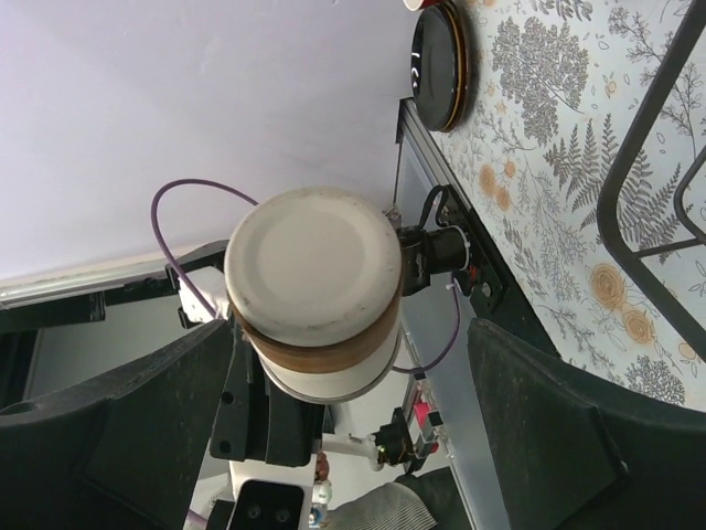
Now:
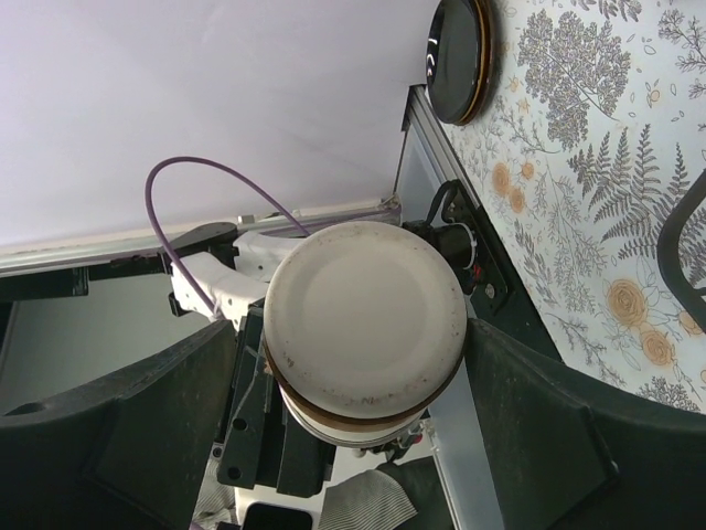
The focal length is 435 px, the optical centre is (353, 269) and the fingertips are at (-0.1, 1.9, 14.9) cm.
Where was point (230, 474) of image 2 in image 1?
[221, 448]
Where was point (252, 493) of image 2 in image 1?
[244, 468]
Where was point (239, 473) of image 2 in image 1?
[230, 446]
